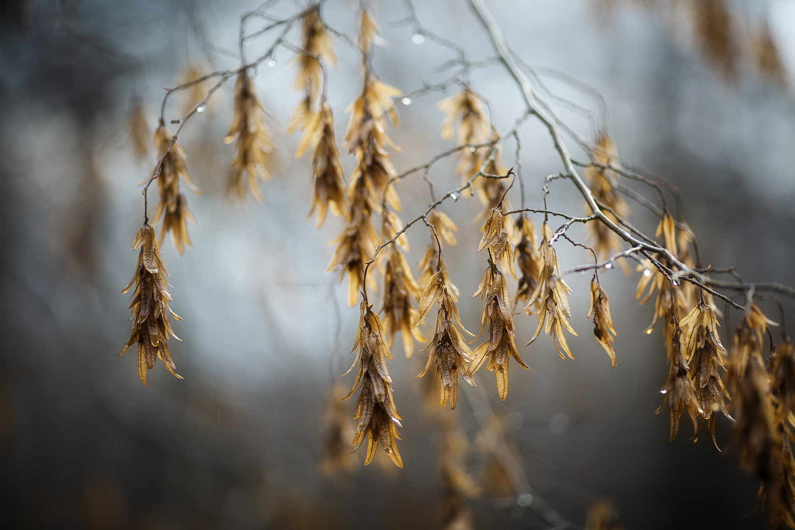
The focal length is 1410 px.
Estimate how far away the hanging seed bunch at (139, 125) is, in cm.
91.9
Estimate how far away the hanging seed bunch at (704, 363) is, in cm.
65.6
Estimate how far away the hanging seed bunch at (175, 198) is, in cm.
70.4
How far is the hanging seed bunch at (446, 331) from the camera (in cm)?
64.7
